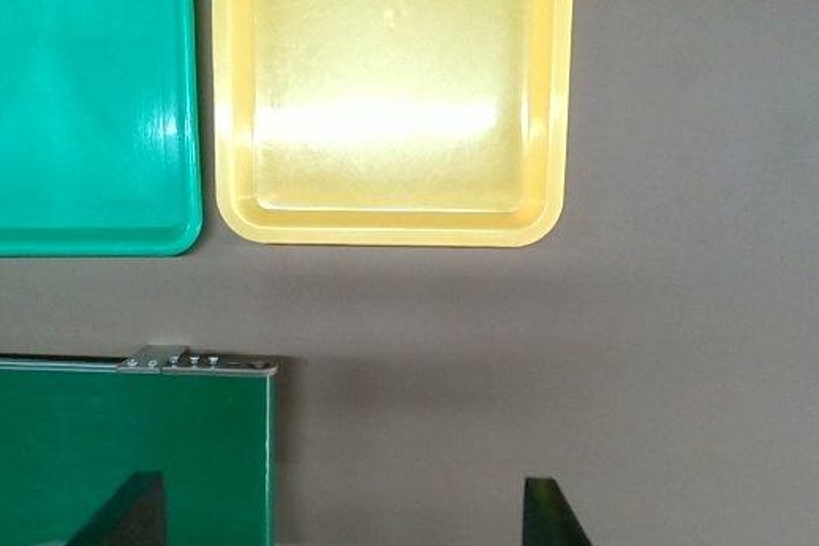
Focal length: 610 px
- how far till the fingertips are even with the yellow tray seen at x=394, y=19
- 33.6 centimeters.
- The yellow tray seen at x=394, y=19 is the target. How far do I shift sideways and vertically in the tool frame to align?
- Right by 1.8 centimeters and up by 21.5 centimeters.
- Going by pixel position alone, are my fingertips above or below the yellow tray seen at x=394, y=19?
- Below.
